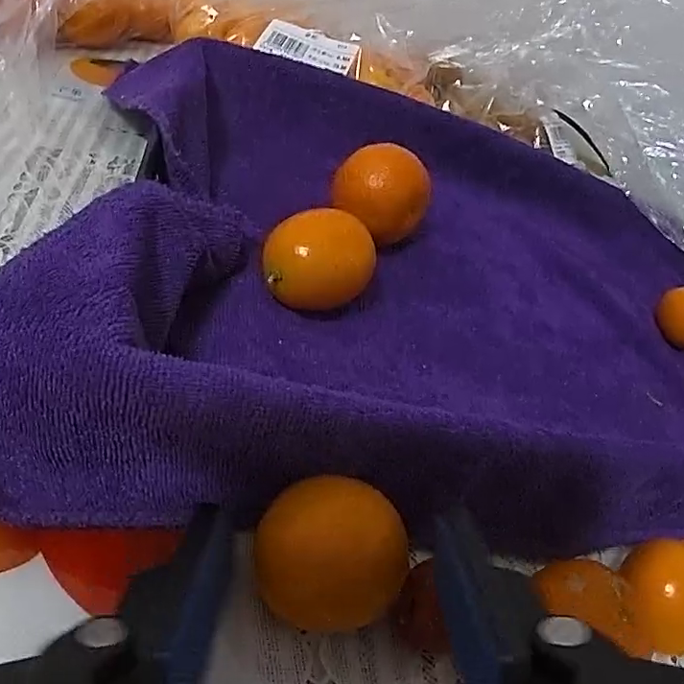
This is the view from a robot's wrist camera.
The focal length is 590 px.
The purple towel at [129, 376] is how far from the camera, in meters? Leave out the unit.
0.109
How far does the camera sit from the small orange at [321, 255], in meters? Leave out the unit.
0.173
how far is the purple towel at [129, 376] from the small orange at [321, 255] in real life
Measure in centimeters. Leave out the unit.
8.1
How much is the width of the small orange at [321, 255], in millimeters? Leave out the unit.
35
